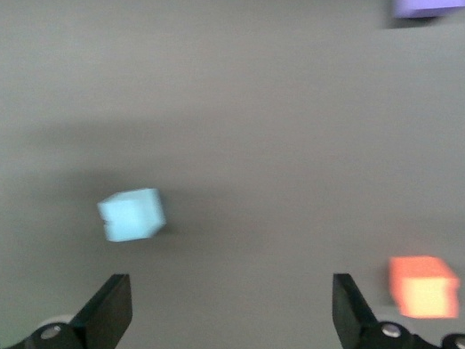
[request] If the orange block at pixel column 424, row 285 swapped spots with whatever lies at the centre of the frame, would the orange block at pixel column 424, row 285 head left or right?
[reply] left
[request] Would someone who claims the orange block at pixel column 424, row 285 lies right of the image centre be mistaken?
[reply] no
